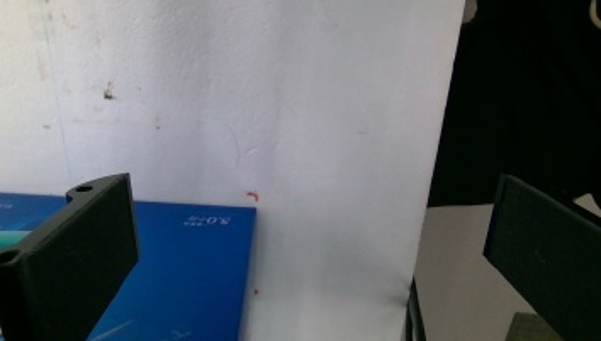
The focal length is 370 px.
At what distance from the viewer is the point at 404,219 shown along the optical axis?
312 mm

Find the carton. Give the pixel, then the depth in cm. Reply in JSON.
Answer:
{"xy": [182, 287], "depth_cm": 19.8}

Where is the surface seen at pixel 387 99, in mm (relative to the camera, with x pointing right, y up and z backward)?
(65, 53, -282)

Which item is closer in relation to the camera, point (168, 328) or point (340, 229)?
point (168, 328)

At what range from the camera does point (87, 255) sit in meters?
0.072

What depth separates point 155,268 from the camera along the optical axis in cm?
21.2

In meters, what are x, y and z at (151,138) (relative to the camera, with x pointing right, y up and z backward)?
(-0.115, 0.025, -0.278)

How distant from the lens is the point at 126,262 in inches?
3.46

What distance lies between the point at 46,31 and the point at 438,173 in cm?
36.0

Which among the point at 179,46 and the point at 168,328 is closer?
the point at 168,328

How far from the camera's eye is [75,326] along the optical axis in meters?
0.067

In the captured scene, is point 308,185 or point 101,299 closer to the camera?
point 101,299

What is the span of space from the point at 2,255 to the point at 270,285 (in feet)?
0.924

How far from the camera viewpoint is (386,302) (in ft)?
1.103

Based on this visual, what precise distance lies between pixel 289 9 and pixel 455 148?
21.6cm

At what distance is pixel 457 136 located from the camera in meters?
0.369

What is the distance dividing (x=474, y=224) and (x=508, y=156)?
66.4 centimetres

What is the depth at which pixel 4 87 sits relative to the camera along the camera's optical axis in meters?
0.259
